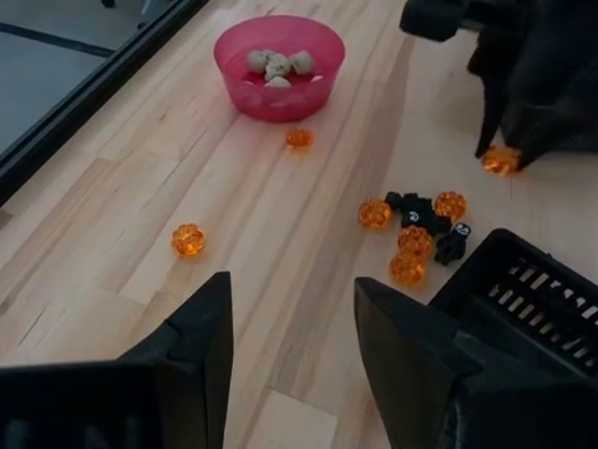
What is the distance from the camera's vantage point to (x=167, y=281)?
0.273 meters

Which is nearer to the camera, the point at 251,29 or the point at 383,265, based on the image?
the point at 383,265

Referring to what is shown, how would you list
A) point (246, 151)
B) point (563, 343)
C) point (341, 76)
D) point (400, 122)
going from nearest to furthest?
point (563, 343) → point (246, 151) → point (400, 122) → point (341, 76)

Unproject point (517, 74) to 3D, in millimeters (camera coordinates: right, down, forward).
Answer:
(103, -71, 195)

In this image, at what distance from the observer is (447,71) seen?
1.383 ft

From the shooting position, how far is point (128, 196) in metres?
0.316

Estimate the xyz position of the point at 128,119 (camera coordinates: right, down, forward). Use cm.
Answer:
(-15.9, -9.9, 37.0)

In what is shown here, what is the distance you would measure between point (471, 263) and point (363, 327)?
0.149 m

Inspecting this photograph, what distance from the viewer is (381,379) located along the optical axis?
0.093 m

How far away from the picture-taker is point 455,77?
1.364 ft

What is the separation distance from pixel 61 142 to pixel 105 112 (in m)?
0.051

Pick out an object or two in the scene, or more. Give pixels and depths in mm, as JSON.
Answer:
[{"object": "pink bowl", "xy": [279, 65], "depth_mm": 389}]

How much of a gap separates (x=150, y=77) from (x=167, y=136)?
95mm

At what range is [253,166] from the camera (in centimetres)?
33.8

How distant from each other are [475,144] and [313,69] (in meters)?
0.167

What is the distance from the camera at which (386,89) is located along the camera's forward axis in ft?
1.323

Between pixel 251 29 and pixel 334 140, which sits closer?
pixel 334 140

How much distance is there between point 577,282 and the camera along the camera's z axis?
0.727 ft
